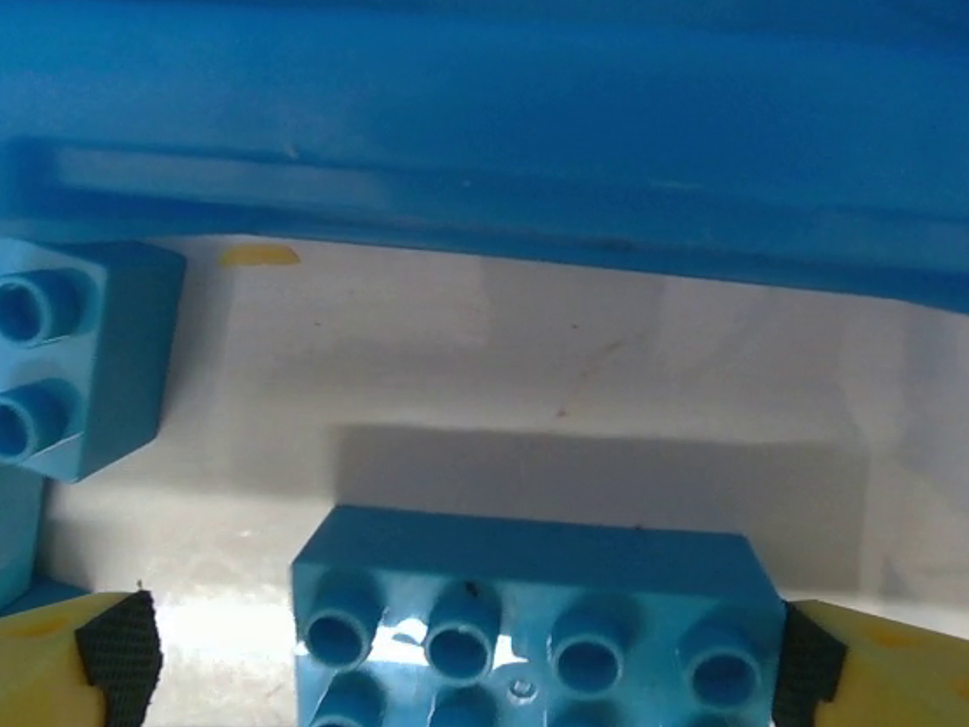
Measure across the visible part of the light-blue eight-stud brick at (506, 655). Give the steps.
Real size ~ 6.2 cm
Edge pixels: (297, 641), (776, 675)
Size in the image = sqrt((776 - 297)**2 + (675 - 641)**2) = 480 px
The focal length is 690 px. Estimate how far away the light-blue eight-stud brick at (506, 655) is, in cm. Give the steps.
Depth = focal length * real size / size in the image = 690 * 6.2 / 480 = 8.9 cm
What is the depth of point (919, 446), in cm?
9.3
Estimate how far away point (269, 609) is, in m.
0.116
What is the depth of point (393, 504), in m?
0.108
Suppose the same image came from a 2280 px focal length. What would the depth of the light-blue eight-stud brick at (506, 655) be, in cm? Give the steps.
Depth = focal length * real size / size in the image = 2280 * 6.2 / 480 = 29.4 cm
